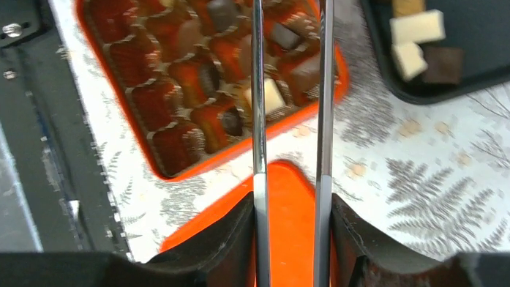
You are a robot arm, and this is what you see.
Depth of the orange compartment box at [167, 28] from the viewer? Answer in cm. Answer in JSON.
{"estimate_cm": 28}
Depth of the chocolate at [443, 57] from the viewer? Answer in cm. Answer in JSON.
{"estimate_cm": 24}
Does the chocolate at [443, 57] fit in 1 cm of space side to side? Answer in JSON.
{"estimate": false}
